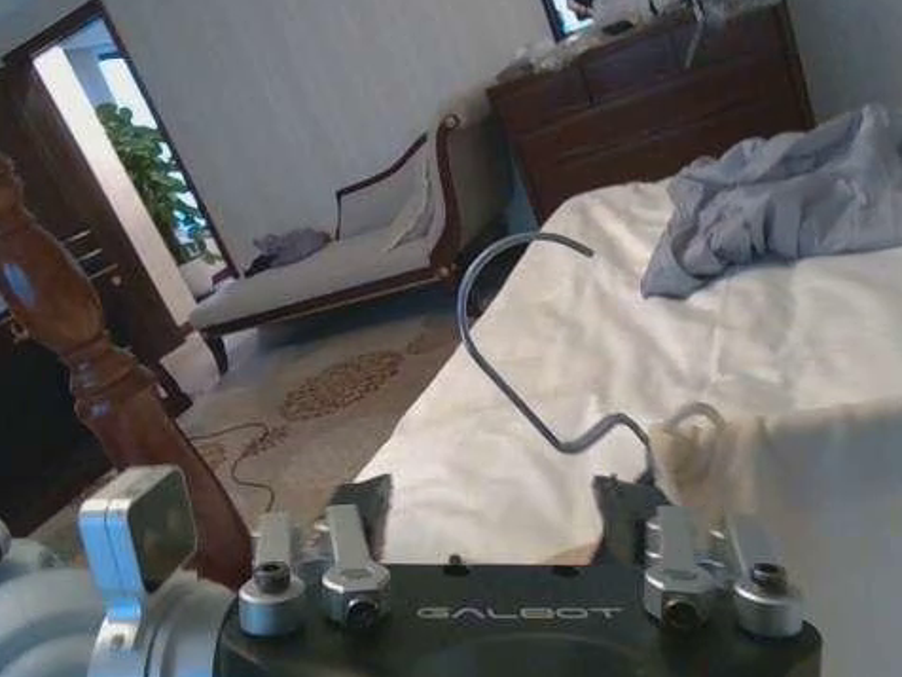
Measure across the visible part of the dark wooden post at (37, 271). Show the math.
Real size ≈ 8.0 cm
Edges: (2, 296), (67, 252)
Size in the image = √((67 − 2)² + (296 − 252)²) = 78 px
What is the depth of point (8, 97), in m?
4.39
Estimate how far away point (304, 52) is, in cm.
383.0
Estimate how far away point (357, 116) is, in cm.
388.3
